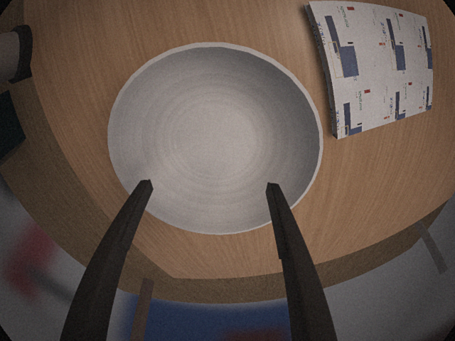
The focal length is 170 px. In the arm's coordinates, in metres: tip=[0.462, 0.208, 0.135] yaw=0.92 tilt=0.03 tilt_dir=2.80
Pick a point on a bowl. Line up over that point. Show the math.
Bowl: at (215, 136)
Going straight down, the gripper lands at: (215, 134)
Gap right in the picture: about -0.001 m
Gap up in the picture: about -0.002 m
Picture right, in the arm's axes = (cos(yaw), sin(yaw)) = (cos(0.92), sin(0.92)) = (0.606, 0.796)
Picture up, in the arm's axes = (-sin(yaw), cos(yaw)) = (-0.796, 0.606)
Move = gap right * picture right + gap up * picture up = -0.001 * (0.606, 0.796) + (-0.002) * (-0.796, 0.606) = (0.001, -0.002) m
Goal = tip + move = (0.462, 0.208) + (0.001, -0.002) = (0.463, 0.206) m
Length of the move = sqrt(0.001^2 + (-0.002)^2) = 0.002 m
Lined up already (within 0.02 m)? 0.002 < 0.02, so yes
